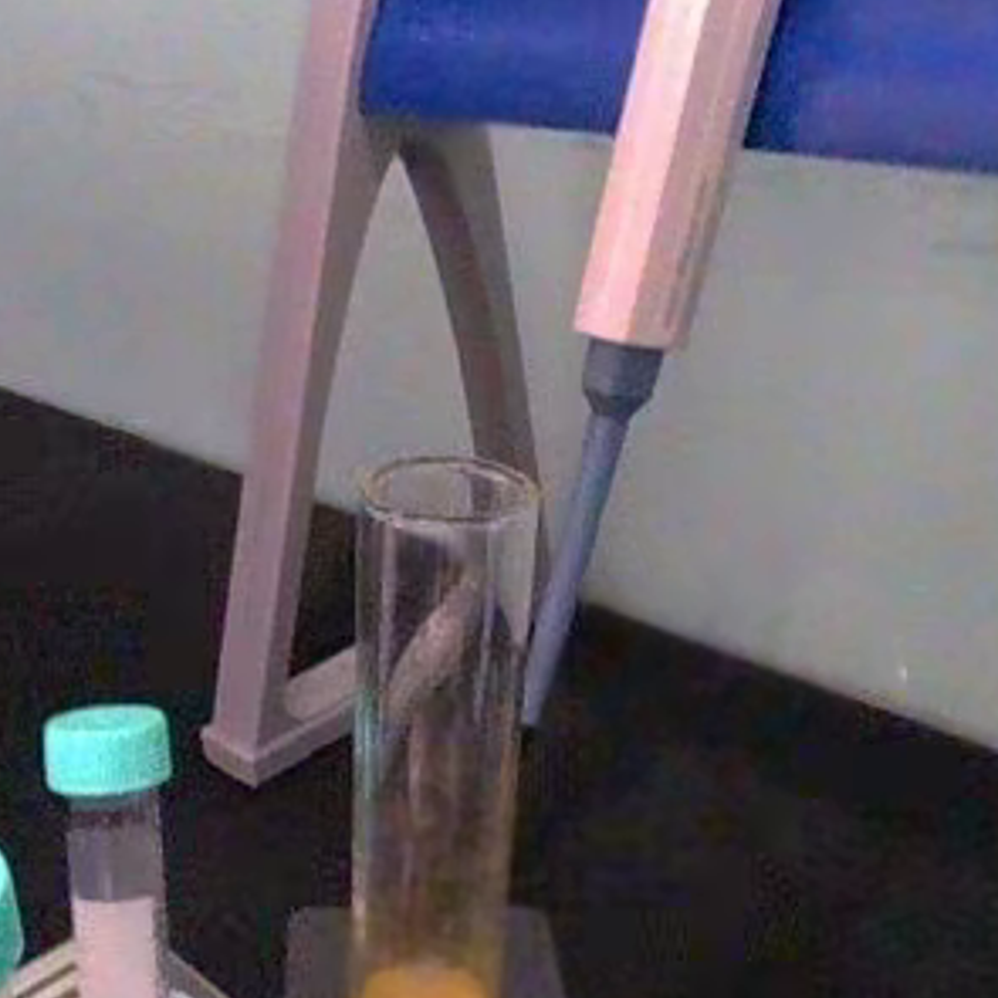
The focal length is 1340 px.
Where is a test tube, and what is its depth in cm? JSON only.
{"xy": [414, 712], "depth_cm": 12.3}
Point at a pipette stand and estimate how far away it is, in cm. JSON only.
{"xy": [279, 715], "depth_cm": 42.6}
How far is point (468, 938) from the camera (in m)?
0.133
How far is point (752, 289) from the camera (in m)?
0.441
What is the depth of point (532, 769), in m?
0.427
